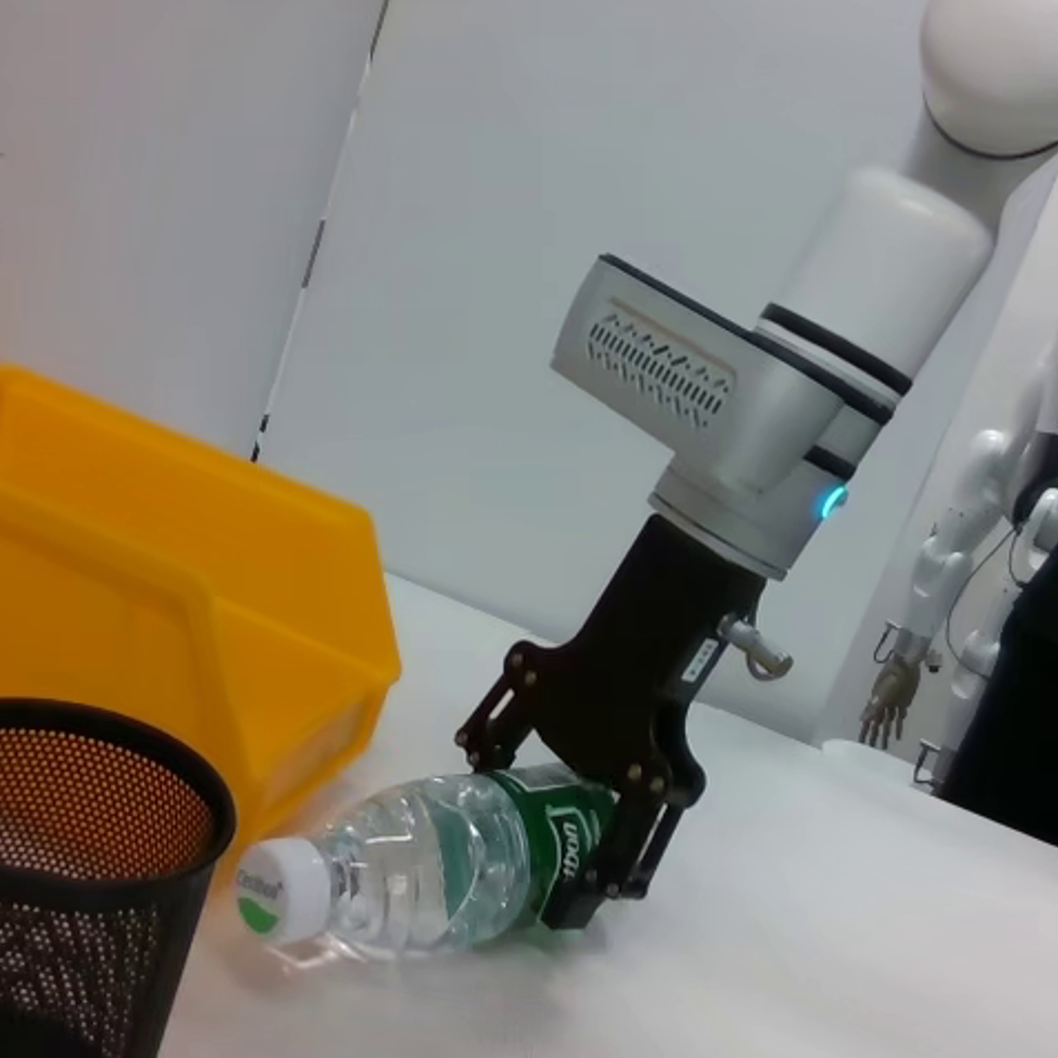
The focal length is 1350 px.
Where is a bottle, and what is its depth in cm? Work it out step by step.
Position in the image: (424, 861)
Edges: (417, 780), (437, 950)
Size in the image = √((437 − 417)² + (950 − 780)²) = 171 px
Real size ≈ 5.6 cm
Distance from the camera = focal length × real size / size in the image = 1350 × 5.6 / 171 = 44.2 cm
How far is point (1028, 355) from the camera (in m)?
2.262
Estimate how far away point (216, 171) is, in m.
0.708
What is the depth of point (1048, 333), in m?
2.245
